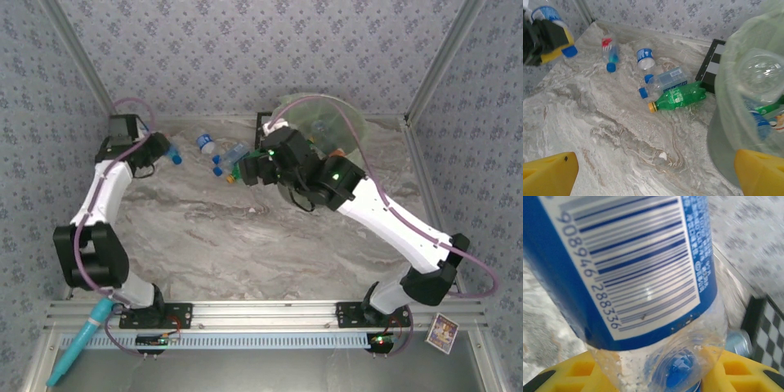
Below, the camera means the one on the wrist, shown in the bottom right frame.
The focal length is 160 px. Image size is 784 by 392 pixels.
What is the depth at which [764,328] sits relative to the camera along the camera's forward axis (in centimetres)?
40.7

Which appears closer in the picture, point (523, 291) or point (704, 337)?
point (704, 337)

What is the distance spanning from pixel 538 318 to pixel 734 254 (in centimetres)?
44.9

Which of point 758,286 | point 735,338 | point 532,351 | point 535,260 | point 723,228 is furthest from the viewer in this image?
point 758,286

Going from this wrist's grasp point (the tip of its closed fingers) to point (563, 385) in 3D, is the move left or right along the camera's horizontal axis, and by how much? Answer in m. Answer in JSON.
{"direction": "left", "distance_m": 0.035}

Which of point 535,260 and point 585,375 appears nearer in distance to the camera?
point 535,260

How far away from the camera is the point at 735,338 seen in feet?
1.069

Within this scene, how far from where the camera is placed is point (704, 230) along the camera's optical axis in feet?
0.183

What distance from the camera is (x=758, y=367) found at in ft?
0.207

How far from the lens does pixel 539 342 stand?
0.692 feet

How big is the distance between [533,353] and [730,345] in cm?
32.7

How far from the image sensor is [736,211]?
331 millimetres

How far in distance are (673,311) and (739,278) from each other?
457 millimetres

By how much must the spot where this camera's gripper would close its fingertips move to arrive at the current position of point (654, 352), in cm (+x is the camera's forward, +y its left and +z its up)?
(-3.9, 0.2, 1.5)

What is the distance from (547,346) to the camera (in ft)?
0.704

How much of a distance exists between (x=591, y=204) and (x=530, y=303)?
23.1 centimetres

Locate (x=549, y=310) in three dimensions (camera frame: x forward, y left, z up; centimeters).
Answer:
(22.0, 14.8, -2.3)

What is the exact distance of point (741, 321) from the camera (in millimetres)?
427

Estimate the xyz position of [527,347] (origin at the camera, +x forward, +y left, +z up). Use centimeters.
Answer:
(20.4, 16.5, -6.9)

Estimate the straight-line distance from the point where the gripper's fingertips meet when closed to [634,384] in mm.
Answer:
40

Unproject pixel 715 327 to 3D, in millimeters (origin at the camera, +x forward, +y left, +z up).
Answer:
(65, -25, -14)

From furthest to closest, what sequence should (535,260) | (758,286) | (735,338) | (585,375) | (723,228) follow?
(758,286) → (723,228) → (735,338) → (585,375) → (535,260)

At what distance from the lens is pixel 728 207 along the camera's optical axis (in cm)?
33.3

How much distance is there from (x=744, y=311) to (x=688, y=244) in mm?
457

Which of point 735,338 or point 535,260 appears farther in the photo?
point 735,338

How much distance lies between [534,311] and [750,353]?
0.430 m

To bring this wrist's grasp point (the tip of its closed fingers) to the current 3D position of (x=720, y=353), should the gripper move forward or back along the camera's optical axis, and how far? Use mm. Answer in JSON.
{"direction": "back", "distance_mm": 26}
